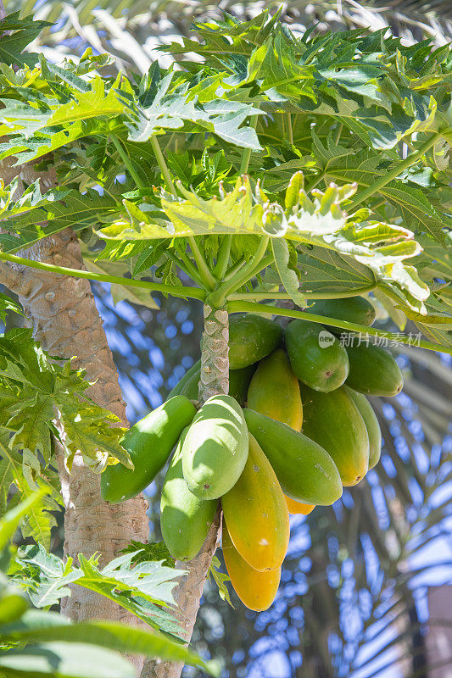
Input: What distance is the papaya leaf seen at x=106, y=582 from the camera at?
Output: The estimated depth of the papaya leaf seen at x=106, y=582 from the camera is 1.51m.
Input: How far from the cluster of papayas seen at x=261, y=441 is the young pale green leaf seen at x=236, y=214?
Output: From the young pale green leaf seen at x=236, y=214 to the cluster of papayas seen at x=261, y=441 it is 0.43m.
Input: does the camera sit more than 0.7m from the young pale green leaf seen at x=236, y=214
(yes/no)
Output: yes
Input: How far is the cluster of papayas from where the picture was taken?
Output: Measured from the camera, the cluster of papayas is 1.75m away.
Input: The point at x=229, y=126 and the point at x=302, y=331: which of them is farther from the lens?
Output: Out of the point at x=229, y=126 and the point at x=302, y=331, the one further from the camera is the point at x=302, y=331.
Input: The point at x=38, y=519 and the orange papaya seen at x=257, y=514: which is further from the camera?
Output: Checking the point at x=38, y=519 against the orange papaya seen at x=257, y=514, the farther from the camera turns out to be the point at x=38, y=519.
